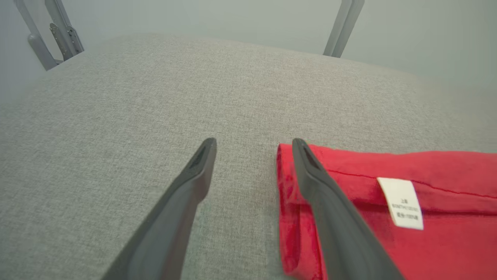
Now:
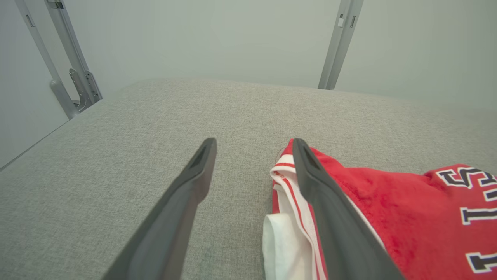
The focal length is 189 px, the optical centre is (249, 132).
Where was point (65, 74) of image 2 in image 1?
[44, 28]
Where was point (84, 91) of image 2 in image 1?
[68, 50]
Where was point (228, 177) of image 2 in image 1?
[223, 139]
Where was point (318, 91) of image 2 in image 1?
[325, 57]
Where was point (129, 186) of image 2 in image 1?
[106, 144]
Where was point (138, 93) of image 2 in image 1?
[123, 46]
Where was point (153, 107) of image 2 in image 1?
[139, 61]
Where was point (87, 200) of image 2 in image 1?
[55, 159]
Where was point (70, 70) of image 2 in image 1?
[51, 25]
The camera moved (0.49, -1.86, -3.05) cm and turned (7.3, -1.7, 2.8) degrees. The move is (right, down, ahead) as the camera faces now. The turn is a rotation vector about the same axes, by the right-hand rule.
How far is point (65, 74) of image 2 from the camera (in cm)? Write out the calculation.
Match in image 1: (44, 28)
Lens distortion: too large to triangulate
Depth ≈ 72.0 cm
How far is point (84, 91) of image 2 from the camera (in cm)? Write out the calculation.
Match in image 1: (68, 50)
Lens distortion: too large to triangulate
Depth ≈ 77.5 cm
